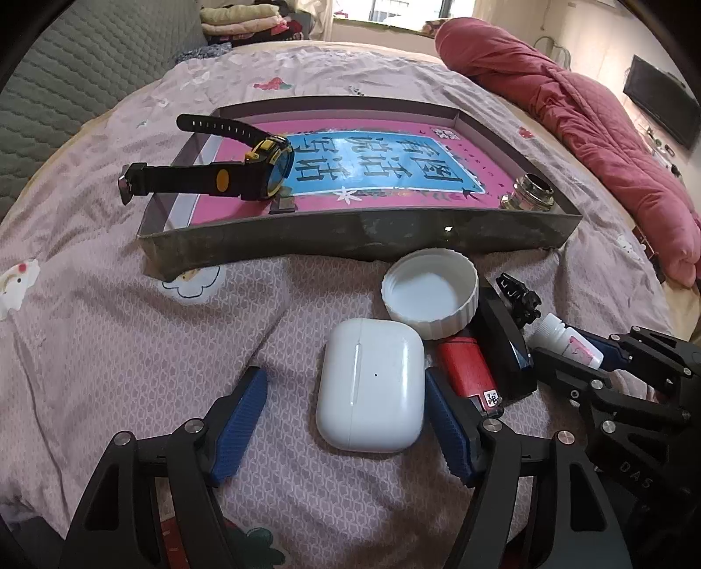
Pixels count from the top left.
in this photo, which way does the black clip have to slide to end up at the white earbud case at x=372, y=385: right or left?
left
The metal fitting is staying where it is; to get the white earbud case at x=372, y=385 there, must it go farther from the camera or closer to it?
farther
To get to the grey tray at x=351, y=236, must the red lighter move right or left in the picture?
left
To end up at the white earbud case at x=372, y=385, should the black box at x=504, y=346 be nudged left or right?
left
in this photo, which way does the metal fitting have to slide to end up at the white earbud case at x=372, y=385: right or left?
left
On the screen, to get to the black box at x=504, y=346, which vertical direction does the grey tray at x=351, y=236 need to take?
down
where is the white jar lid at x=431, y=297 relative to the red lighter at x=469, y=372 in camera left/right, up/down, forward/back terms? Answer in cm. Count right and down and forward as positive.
[-1.6, -3.5, 1.4]
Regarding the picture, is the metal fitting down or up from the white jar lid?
up
